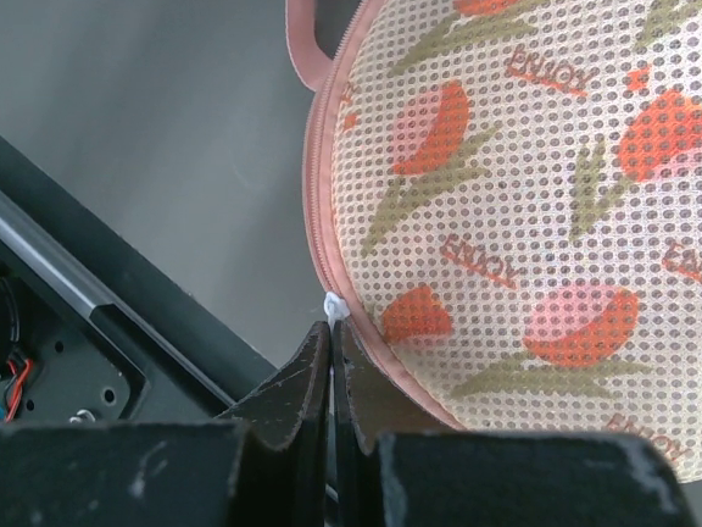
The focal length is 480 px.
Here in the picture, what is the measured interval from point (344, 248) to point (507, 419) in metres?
0.069

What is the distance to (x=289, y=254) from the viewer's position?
0.210 metres

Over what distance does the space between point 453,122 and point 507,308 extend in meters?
0.055

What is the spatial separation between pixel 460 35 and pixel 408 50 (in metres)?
0.016

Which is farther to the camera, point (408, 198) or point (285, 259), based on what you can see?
point (285, 259)

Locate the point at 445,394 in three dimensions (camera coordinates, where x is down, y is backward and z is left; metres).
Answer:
(0.039, -0.140, -0.028)

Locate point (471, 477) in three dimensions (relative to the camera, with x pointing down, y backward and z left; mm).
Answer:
(14, -31, -8)

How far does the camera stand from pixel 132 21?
0.233m

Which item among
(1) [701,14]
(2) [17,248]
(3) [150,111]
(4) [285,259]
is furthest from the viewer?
(2) [17,248]

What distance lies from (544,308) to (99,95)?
0.235 m

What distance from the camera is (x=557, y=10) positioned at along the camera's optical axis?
5.10 inches

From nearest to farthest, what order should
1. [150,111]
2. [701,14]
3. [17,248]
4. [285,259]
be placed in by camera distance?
[701,14]
[285,259]
[150,111]
[17,248]

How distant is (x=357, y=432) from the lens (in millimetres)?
68

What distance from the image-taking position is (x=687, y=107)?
0.384 ft

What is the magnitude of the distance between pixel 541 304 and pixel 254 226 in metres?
0.131

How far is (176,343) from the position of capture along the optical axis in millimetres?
251

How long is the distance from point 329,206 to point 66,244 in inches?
7.69

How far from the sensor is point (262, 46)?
0.210m

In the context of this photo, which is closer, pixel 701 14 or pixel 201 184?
pixel 701 14

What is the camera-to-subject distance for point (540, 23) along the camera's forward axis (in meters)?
0.131

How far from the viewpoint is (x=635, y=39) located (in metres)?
0.121

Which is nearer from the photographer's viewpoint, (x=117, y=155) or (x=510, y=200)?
(x=510, y=200)

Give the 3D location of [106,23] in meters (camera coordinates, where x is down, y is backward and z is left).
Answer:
(-0.122, -0.239, 0.124)
